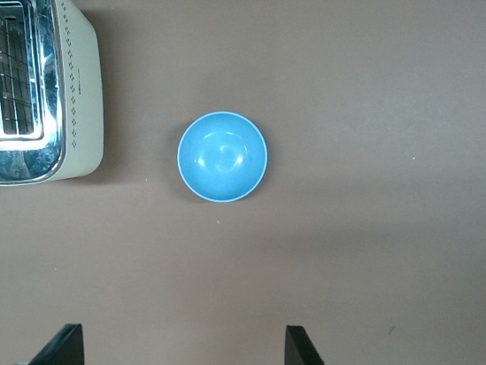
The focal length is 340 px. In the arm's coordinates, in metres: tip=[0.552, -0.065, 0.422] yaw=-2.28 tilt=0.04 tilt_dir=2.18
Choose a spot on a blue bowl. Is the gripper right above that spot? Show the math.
Blue bowl: pixel (221, 152)
Where the gripper would land: (202, 221)
Gap right in the image ≈ 0.034 m
Gap up in the image ≈ 0.114 m
Image right, in the arm's axes = (cos(yaw), sin(yaw)) = (cos(-2.28), sin(-2.28)) = (-0.651, -0.759)
Image up, in the arm's axes = (-sin(yaw), cos(yaw)) = (0.759, -0.651)
Move = gap right × image right + gap up × image up = 0.034 × (-0.651, -0.759) + 0.114 × (0.759, -0.651) = (0.064, -0.100) m
Goal = tip + move = (0.552, -0.065) + (0.064, -0.100) = (0.616, -0.165) m
Length of the move = √(0.064² + (-0.100)²) = 0.119 m
Lined up (within 0.02 m)? 0.119 ≥ 0.02, so no
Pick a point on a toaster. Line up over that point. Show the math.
Toaster: pixel (12, 66)
Where the gripper would land: (202, 221)
Gap right in the image ≈ -0.227 m
Gap up in the image ≈ 0.215 m
Image right, in the arm's axes = (cos(yaw), sin(yaw)) = (cos(-2.28), sin(-2.28)) = (-0.651, -0.759)
Image up, in the arm's axes = (-sin(yaw), cos(yaw)) = (0.759, -0.651)
Move = gap right × image right + gap up × image up = -0.227 × (-0.651, -0.759) + 0.215 × (0.759, -0.651) = (0.311, 0.032) m
Goal = tip + move = (0.552, -0.065) + (0.311, 0.032) = (0.863, -0.033) m
Length of the move = √(0.311² + 0.032²) = 0.313 m
Lined up before moving (within 0.02 m)? 0.313 ≥ 0.02, so no
